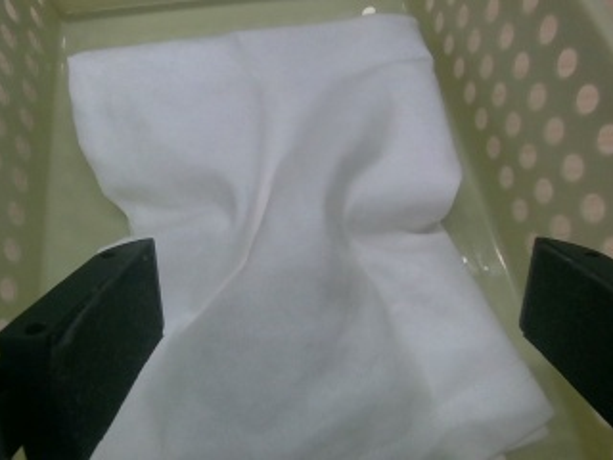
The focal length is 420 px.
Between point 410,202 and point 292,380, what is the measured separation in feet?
0.278

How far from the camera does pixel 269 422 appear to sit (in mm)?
112

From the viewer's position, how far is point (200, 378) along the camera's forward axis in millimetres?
113

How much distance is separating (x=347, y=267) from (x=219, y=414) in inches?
2.28

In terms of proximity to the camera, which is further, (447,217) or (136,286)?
(447,217)

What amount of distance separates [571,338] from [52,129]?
0.216 m

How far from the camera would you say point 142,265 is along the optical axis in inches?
3.26

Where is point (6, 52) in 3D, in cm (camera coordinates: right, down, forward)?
(-12.3, -7.3, 16.7)

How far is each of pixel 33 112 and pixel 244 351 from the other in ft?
0.489

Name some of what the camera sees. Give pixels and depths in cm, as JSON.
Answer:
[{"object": "basket", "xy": [566, 115], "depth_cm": 13.9}, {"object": "white cloth", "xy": [295, 238], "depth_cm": 12.9}]

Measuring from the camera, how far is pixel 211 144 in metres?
0.163

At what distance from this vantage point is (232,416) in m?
0.111

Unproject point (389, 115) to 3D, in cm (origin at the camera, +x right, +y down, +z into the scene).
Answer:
(3.4, -4.7, 17.1)

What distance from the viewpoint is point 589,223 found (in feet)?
0.444

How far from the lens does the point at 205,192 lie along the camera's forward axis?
0.157 meters

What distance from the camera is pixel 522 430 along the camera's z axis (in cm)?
13.8

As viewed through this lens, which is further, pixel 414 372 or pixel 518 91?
pixel 518 91

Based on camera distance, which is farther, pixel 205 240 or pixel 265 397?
pixel 205 240
